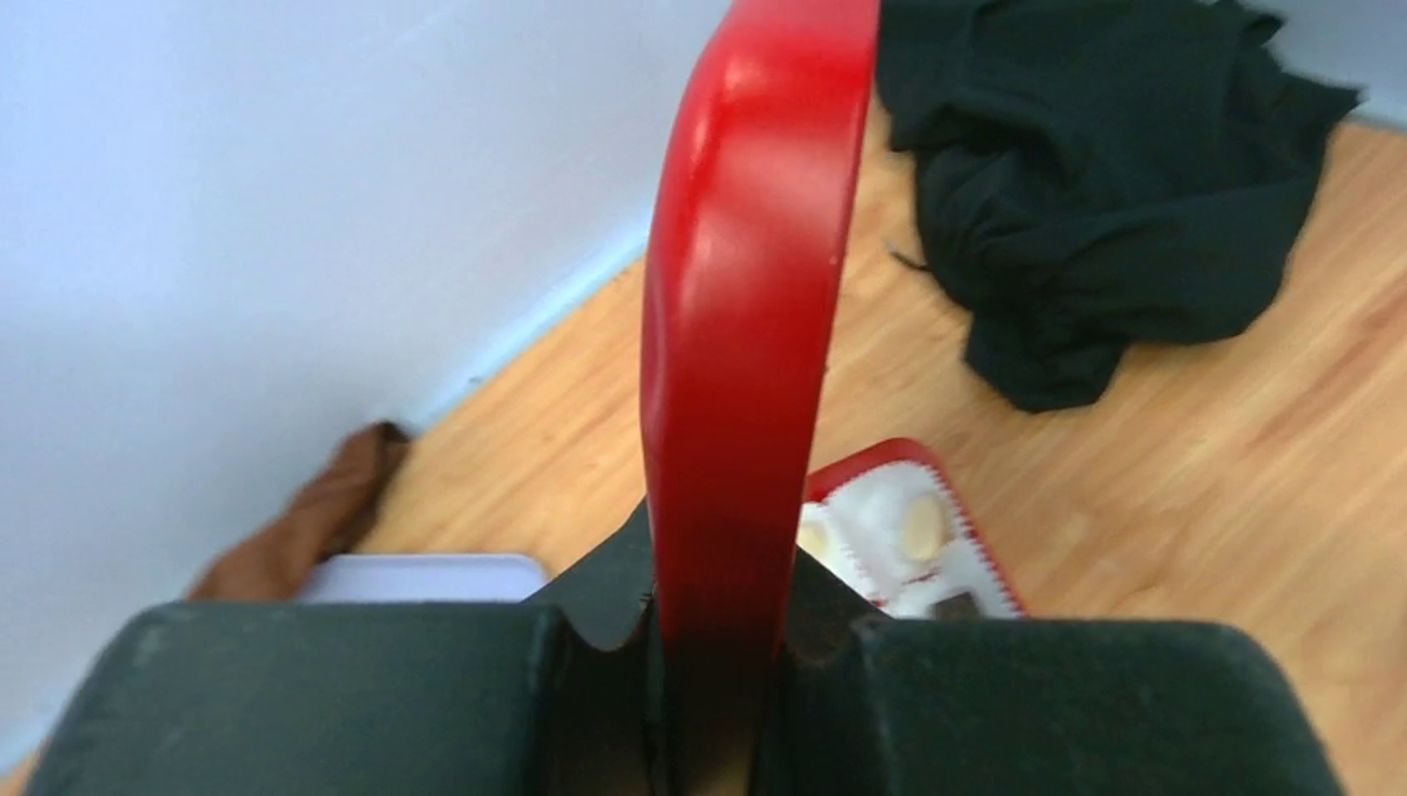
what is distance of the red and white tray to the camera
approximately 16.4 in

